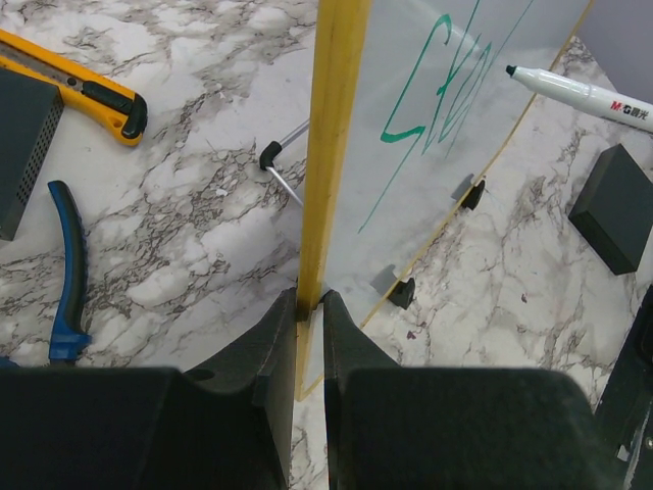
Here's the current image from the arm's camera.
the knife at 87,87 camera range - 27 centimetres.
the knife at 87,87 lateral side - Left.
